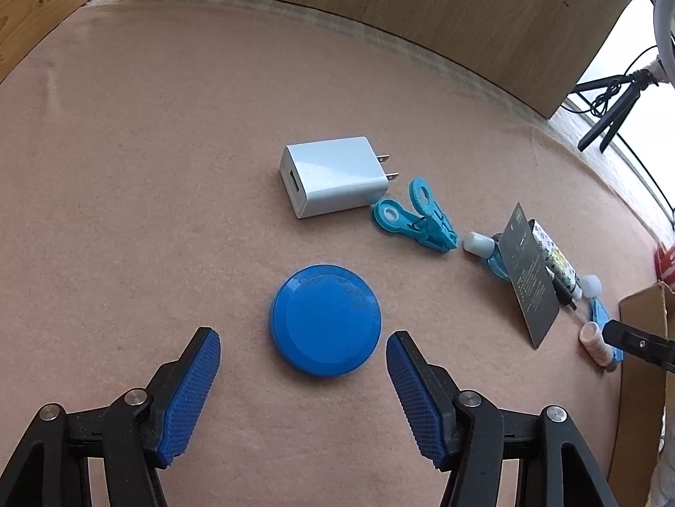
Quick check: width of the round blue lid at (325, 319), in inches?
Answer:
About 1.9 inches.
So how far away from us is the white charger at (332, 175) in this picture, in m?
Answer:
I'd say 0.151 meters.
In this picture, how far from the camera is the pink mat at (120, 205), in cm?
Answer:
I'd say 14.3 centimeters.
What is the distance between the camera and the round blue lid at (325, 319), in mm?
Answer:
Looks like 133 millimeters.
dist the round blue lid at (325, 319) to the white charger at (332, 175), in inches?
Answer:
Estimated: 2.7 inches.
